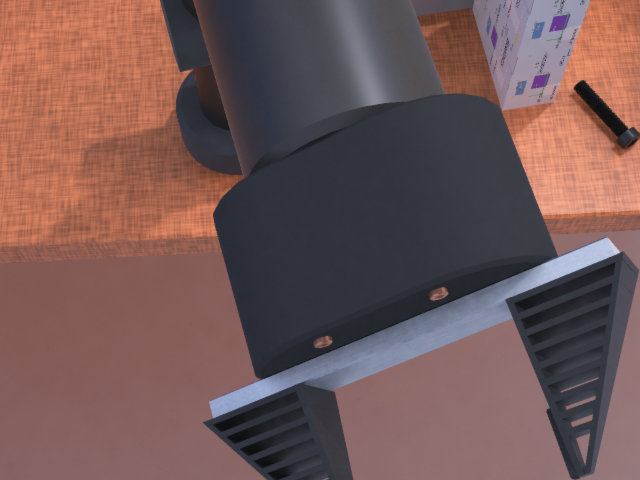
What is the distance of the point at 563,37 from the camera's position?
69.0 cm

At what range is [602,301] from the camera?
0.900 feet

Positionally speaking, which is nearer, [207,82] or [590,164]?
[207,82]

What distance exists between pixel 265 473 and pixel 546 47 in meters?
0.46

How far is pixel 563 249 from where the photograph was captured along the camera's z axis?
1382 mm

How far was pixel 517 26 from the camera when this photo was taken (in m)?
0.69

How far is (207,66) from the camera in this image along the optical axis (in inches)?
25.71

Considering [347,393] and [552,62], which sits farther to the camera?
[347,393]

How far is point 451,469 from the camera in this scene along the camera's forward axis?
126.9 cm

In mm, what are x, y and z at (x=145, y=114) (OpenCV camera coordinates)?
(-121, -87, 763)

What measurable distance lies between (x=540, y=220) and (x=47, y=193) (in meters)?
0.51

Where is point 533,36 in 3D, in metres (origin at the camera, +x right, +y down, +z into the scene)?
(0.133, -0.126, 0.683)

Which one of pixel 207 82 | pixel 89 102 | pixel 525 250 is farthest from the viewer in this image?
pixel 89 102

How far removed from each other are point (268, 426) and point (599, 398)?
9.4 centimetres

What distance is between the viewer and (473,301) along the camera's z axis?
28.9 cm

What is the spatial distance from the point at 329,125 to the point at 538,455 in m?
1.05

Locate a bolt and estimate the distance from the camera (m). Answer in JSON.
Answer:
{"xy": [607, 116], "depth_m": 0.748}

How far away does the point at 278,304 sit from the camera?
292mm
